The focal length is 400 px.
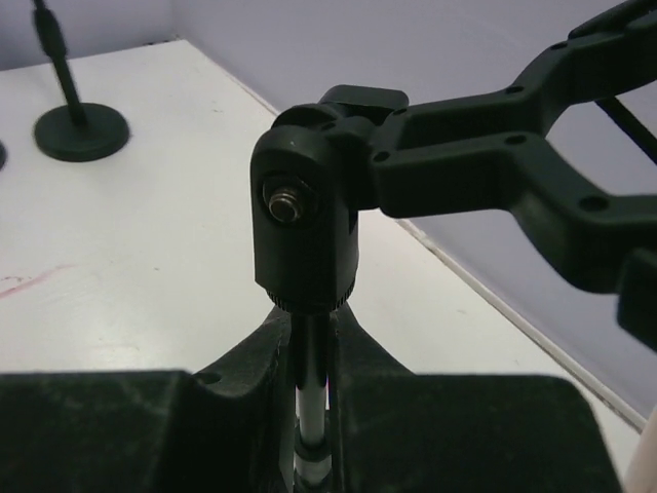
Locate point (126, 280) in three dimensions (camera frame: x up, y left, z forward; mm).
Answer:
(-32, 204, 400)

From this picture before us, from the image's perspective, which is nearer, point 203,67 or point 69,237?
point 69,237

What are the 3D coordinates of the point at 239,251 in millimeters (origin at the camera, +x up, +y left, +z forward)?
(-3, 102, 448)

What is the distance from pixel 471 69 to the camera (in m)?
0.386

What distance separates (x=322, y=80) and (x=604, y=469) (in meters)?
0.568

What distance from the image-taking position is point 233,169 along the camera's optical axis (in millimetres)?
530

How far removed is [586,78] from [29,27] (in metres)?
0.788

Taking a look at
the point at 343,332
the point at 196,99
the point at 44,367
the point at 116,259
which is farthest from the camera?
the point at 196,99

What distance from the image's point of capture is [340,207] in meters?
0.083

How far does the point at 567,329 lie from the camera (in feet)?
1.426

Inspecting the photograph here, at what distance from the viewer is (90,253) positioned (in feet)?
1.356

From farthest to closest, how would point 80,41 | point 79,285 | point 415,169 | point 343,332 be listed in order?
point 80,41 → point 79,285 → point 343,332 → point 415,169

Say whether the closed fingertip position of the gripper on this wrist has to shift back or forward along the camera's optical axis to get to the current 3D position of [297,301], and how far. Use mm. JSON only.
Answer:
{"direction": "back", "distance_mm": 55}

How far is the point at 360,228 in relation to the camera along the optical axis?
0.504m

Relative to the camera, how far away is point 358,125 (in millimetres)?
84

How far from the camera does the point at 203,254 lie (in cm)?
43.7

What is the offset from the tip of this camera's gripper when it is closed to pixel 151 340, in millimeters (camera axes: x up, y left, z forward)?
(-64, 158, 217)

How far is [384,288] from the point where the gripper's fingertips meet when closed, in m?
0.311

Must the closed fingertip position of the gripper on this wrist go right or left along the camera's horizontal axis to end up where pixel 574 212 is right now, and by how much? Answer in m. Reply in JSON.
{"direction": "right", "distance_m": 0.042}

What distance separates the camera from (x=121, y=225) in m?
0.442

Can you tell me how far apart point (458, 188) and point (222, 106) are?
0.611 m

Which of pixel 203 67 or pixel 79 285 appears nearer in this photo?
pixel 79 285

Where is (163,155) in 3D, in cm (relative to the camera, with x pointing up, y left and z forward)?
(12.2, 21.9, 52.5)

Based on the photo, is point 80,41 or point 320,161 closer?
point 320,161

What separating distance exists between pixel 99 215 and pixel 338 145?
1.469 ft

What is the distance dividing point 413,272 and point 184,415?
1.463 ft

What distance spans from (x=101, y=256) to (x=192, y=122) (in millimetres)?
254
